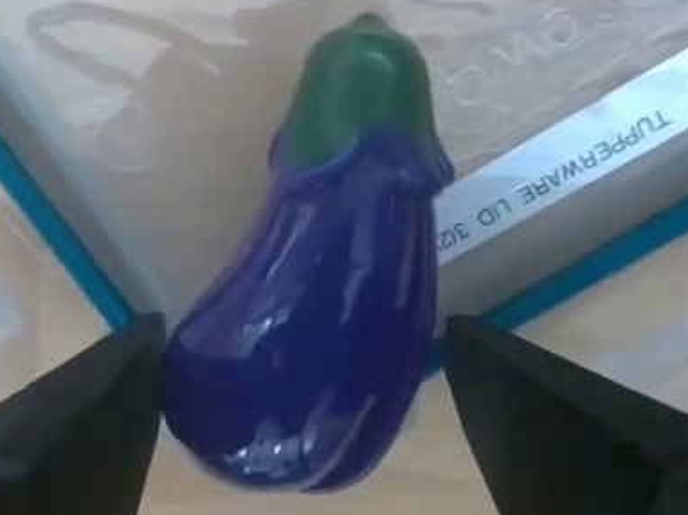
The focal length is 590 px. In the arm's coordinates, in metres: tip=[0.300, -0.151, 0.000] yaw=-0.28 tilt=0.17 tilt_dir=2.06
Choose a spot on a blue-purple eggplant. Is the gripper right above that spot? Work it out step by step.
Blue-purple eggplant: pixel (312, 335)
Where the gripper would land: (320, 340)
Gap right in the image ≈ -0.001 m
Gap up in the image ≈ 0.010 m
Image right, in the arm's axes = (cos(yaw), sin(yaw)) = (cos(-0.28), sin(-0.28)) = (0.961, -0.276)
Image up, in the arm's axes = (-sin(yaw), cos(yaw)) = (0.276, 0.961)
Move = gap right × image right + gap up × image up = -0.001 × (0.961, -0.276) + 0.010 × (0.276, 0.961) = (0.002, 0.010) m
New position = tip + move = (0.300, -0.151) + (0.002, 0.010) = (0.302, -0.141) m
Distance to move = √(0.002² + 0.010²) = 0.010 m
Lined up (within 0.02 m)? 0.010 < 0.02, so yes
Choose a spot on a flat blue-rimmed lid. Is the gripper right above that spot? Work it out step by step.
Flat blue-rimmed lid: pixel (627, 83)
Where the gripper would land: (320, 340)
Gap right in the image ≈ 0.051 m
Gap up in the image ≈ 0.047 m
Image right, in the arm's axes = (cos(yaw), sin(yaw)) = (cos(-0.28), sin(-0.28)) = (0.961, -0.276)
Image up, in the arm's axes = (-sin(yaw), cos(yaw)) = (0.276, 0.961)
Move = gap right × image right + gap up × image up = 0.051 × (0.961, -0.276) + 0.047 × (0.276, 0.961) = (0.062, 0.031) m
New position = tip + move = (0.300, -0.151) + (0.062, 0.031) = (0.362, -0.120) m
Distance to move = √(0.062² + 0.031²) = 0.069 m
Lined up (within 0.02 m)? 0.069 ≥ 0.02, so no
